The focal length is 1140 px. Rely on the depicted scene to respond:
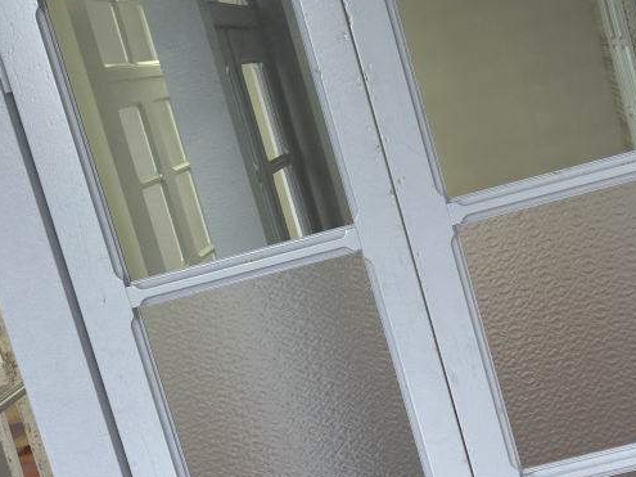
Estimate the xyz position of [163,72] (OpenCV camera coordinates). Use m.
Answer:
(-0.23, -0.25, 1.71)

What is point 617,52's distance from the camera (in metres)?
1.60

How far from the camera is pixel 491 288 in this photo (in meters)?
1.69

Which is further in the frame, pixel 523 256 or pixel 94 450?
pixel 94 450

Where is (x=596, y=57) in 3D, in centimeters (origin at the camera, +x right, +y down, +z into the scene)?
(40, -26, 161)

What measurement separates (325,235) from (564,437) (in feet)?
1.55

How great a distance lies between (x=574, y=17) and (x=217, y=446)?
85 centimetres

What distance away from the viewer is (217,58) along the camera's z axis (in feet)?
5.55

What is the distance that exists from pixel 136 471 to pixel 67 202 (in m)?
0.43

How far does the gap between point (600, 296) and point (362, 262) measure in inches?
14.1

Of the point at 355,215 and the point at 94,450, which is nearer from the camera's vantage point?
the point at 355,215

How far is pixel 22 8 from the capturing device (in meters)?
1.71

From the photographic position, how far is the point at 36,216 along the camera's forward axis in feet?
5.73

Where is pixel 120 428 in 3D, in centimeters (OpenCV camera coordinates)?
(-30, 29, 180)

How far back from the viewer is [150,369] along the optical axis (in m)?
1.78

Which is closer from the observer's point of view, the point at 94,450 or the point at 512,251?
the point at 512,251

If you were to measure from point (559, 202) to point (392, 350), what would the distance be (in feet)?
1.10

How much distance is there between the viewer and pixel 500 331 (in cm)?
170

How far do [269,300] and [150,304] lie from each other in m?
0.18

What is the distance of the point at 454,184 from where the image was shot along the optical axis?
167 centimetres

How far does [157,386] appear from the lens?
1.79 meters
